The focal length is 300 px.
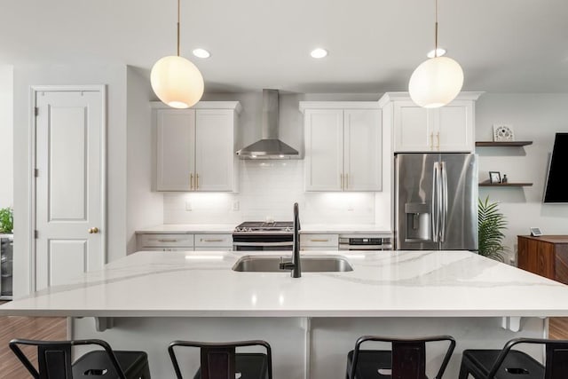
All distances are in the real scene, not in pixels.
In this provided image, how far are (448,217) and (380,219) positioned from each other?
79 centimetres

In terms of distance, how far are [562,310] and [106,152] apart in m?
3.53

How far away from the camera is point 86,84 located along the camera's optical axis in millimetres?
3047

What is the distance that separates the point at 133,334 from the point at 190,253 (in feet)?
2.39

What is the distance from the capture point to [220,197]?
12.9ft

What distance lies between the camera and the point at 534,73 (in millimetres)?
3217

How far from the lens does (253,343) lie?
3.27 ft

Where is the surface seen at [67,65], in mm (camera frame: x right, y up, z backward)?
(-2196, 1263, -3051)

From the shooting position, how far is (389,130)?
3.37 meters

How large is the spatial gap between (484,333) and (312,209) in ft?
8.43

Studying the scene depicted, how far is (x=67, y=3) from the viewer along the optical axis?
2076 millimetres

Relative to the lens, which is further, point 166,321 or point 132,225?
point 132,225

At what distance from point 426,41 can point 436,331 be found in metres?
2.27

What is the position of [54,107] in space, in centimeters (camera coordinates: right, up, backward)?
(-234, 83, -306)

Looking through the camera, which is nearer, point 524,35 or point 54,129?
point 524,35

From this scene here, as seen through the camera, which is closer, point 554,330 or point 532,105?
point 554,330

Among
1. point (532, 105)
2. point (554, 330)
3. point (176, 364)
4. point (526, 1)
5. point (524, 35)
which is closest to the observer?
point (176, 364)

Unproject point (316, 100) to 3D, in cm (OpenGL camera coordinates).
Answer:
(42, 115, -389)

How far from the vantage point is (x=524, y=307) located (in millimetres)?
1143

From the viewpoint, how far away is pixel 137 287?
1.39 metres

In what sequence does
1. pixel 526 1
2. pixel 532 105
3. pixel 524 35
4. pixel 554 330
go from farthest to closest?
pixel 532 105
pixel 554 330
pixel 524 35
pixel 526 1

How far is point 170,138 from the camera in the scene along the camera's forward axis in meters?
3.60

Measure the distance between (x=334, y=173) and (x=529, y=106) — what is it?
2706 mm
